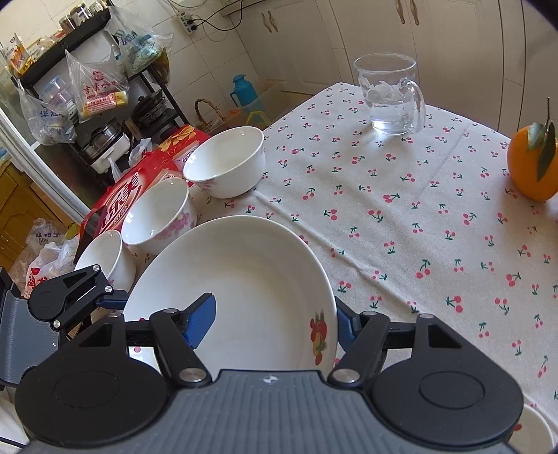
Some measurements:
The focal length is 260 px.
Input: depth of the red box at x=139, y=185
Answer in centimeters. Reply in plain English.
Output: The range from the camera to the red box at x=139, y=185 is 54.1 cm.
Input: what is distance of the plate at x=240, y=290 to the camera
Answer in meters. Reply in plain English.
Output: Looking through the camera, the plate at x=240, y=290 is about 0.173 m away.
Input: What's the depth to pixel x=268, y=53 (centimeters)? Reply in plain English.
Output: The camera is separated from pixel x=268, y=53 by 135.7 cm.
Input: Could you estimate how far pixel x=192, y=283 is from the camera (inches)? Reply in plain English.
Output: From the viewpoint of this photo, pixel x=192, y=283 is 7.2 in away.
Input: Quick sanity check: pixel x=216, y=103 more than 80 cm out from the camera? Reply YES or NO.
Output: YES.
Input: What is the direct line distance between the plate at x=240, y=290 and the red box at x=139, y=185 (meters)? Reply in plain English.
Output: The actual distance between the plate at x=240, y=290 and the red box at x=139, y=185 is close to 0.492 m.
